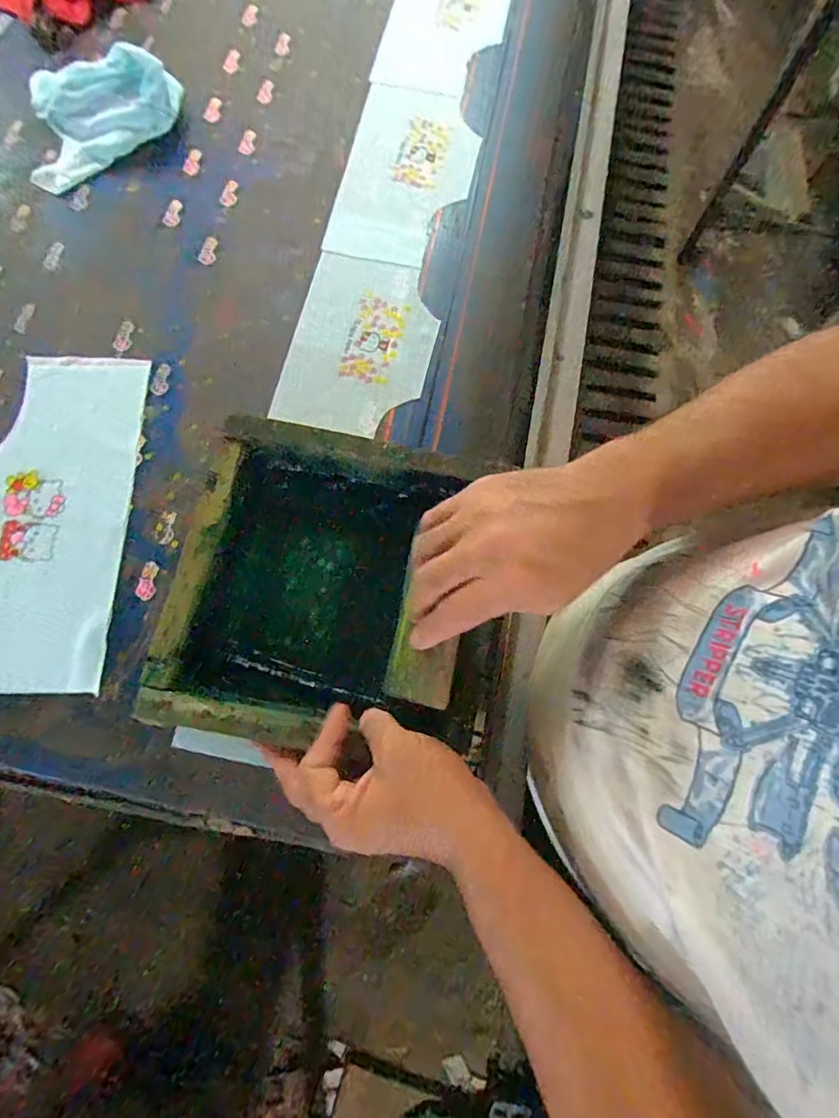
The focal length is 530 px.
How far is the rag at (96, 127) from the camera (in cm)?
56.1
